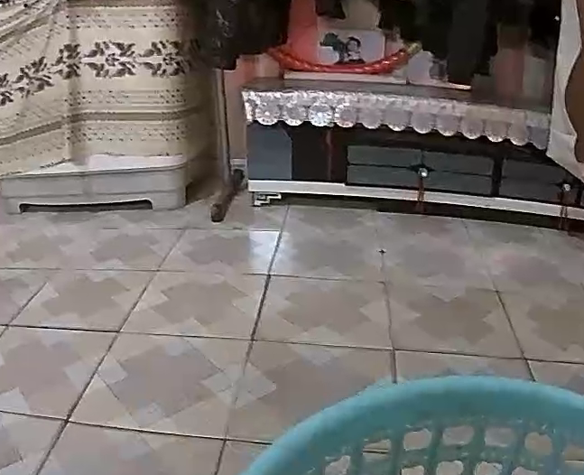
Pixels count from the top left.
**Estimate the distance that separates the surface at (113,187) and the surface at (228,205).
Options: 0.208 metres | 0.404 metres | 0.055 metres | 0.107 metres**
0.404 metres

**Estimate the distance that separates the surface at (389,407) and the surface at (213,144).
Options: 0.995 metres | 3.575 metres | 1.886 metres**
1.886 metres

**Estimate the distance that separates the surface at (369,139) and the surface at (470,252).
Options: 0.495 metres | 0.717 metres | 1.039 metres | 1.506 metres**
0.495 metres

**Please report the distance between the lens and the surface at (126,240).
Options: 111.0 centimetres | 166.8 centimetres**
166.8 centimetres

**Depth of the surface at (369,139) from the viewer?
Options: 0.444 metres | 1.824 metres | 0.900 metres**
1.824 metres

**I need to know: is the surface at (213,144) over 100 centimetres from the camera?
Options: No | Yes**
Yes

